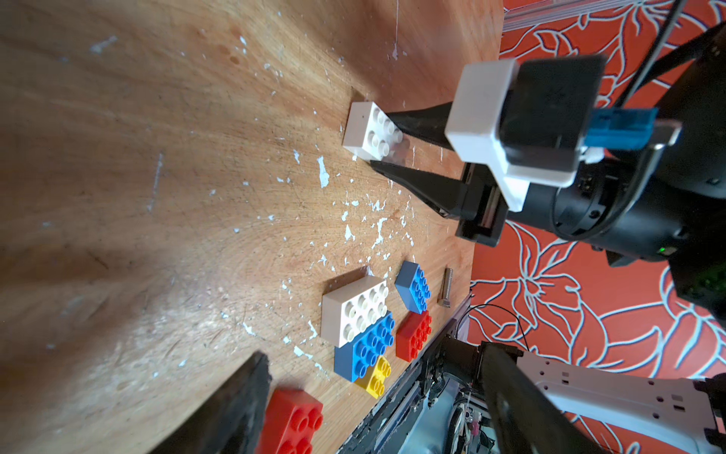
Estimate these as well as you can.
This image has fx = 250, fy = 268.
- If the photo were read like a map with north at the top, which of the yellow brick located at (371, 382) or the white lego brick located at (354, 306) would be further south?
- the yellow brick
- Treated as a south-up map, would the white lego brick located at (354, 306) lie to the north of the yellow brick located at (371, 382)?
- no
